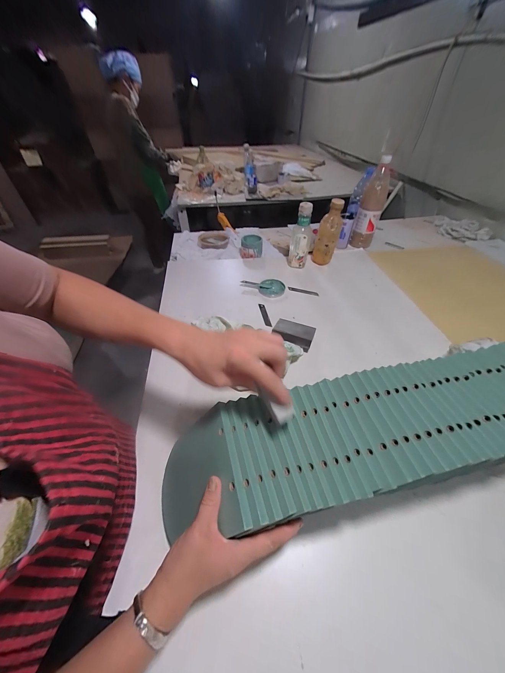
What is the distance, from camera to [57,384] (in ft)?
0.728

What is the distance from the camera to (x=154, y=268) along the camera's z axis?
238.7cm

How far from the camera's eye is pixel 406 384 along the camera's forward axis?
35.0 cm

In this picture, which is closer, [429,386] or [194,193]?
[429,386]

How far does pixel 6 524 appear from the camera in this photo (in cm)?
16.0

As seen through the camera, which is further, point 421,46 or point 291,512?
point 421,46

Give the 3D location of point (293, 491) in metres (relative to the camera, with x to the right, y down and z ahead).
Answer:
(0.046, 0.174, 0.266)

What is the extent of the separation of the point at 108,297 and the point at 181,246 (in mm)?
726

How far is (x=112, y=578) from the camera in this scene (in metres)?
0.295

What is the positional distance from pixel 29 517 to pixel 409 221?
5.027 ft

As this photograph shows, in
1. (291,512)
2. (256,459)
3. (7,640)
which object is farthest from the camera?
(256,459)

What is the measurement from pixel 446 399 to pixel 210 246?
878 millimetres

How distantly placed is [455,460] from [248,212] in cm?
151.7

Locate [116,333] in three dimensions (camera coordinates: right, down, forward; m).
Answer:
(-0.170, -0.004, 0.296)

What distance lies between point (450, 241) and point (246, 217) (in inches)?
42.00

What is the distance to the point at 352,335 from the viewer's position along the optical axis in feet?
2.255

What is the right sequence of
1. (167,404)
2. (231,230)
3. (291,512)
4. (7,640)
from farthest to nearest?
(231,230) > (167,404) > (291,512) > (7,640)

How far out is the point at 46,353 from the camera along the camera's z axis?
22.5 cm

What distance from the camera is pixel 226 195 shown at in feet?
4.701

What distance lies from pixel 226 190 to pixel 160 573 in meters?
1.706

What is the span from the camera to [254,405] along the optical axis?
33.4 cm

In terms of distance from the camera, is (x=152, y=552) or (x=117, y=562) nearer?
(x=117, y=562)

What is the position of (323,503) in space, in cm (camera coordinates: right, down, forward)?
(7.8, 18.3, 26.0)
